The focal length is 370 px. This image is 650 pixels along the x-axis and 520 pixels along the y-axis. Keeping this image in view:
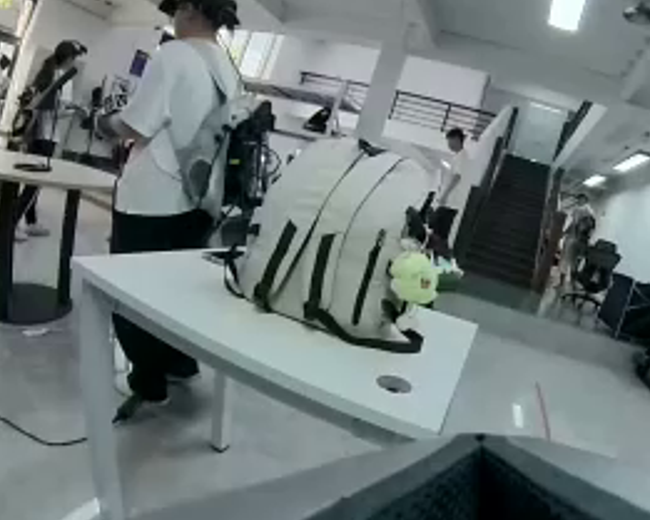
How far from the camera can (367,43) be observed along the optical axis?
3818 millimetres

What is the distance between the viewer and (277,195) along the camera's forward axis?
83.5 centimetres

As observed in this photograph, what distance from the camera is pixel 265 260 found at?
789mm

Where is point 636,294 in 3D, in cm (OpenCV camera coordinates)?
(316.1, 38.8, 298.5)

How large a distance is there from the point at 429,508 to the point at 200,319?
658 millimetres

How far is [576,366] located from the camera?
9.464 feet

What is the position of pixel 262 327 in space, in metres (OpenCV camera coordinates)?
(-0.116, 0.121, 0.720)

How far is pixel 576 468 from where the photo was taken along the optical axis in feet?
0.23

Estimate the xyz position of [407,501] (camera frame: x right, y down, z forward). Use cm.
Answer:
(1.5, 5.4, 7.5)

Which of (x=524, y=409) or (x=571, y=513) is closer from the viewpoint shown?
(x=571, y=513)

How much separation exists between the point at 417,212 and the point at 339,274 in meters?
0.20

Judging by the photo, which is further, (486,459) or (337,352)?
(337,352)

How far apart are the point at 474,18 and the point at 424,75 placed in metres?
1.60

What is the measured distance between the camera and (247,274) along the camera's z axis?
822 millimetres

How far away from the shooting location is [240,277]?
84.4cm

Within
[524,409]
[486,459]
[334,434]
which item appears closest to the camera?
[486,459]

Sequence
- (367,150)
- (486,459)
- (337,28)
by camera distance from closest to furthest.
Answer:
(486,459), (367,150), (337,28)

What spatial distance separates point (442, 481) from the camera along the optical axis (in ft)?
0.27

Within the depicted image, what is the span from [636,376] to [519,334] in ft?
4.38

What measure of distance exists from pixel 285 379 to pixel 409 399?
189 millimetres

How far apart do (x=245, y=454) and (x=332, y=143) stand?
1205mm

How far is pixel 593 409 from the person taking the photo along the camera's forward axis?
213.3cm
